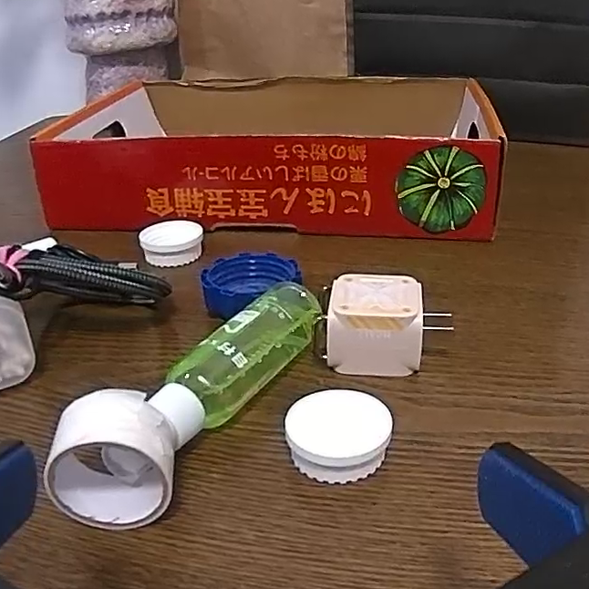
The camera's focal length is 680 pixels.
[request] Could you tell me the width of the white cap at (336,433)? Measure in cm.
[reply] Roughly 3.9 cm.
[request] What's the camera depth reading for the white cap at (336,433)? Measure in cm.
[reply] It's 24.5 cm away.
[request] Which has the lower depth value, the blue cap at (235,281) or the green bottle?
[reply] That's the green bottle.
